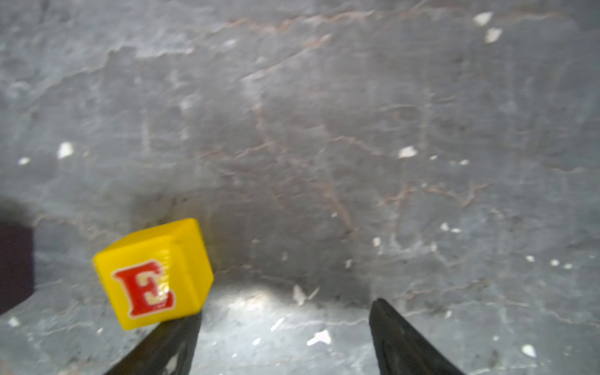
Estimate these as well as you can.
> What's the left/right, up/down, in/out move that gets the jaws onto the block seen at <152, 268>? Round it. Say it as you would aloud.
Five centimetres to the left / three centimetres up / one centimetre back
